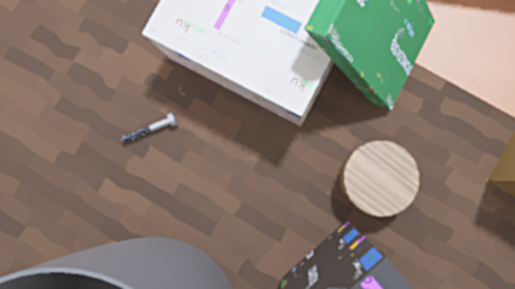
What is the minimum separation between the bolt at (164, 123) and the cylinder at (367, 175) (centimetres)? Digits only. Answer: 8.9
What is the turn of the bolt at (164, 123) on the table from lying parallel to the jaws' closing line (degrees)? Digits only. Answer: 23
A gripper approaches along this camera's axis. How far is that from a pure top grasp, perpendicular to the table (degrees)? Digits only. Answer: 6
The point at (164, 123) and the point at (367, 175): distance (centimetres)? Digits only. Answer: 10.9
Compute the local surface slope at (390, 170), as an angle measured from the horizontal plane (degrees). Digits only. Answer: 0
